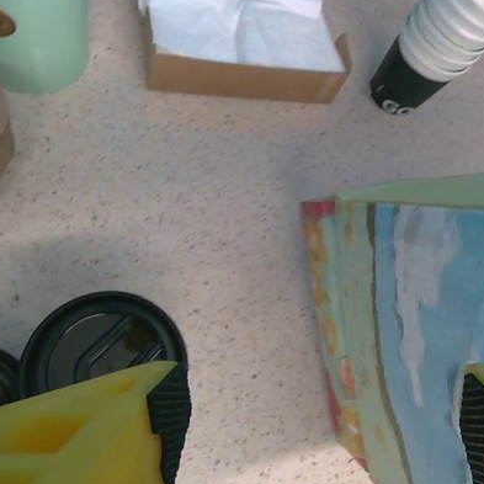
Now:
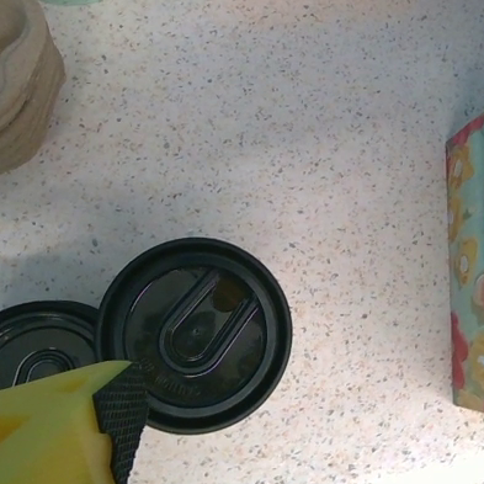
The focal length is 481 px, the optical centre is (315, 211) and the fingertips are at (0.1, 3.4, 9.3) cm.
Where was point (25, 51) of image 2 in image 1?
out of view
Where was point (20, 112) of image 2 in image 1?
out of view
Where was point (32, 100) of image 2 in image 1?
out of view
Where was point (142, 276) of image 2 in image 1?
[68, 318]
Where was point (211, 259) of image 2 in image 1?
[127, 308]
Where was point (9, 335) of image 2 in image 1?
out of view
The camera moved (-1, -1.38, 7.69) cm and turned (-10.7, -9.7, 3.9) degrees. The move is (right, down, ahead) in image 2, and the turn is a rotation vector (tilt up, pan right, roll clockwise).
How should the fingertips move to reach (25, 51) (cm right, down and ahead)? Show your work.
Same point in image 1: out of view, so can't triangulate
Estimated depth ≈ 25.7 cm
Right of the camera ≈ -15.7 cm
Down from the camera ≈ -8.7 cm
From the fingertips = (right, down, depth) - fingertips = (-15.7, -8.7, 25.7) - (0.1, 3.4, 9.3) = (-15.8, -12.1, 16.4) cm
Is that point where the fingertips would close? no
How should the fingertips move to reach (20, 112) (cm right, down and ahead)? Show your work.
Same point in image 1: out of view, so can't triangulate
Estimated depth ≈ 26.4 cm
Right of the camera ≈ -16.4 cm
Down from the camera ≈ -5.5 cm
From the fingertips = (right, down, depth) - fingertips = (-16.4, -5.5, 26.4) - (0.1, 3.4, 9.3) = (-16.5, -8.9, 17.1) cm
Is that point where the fingertips would close? no
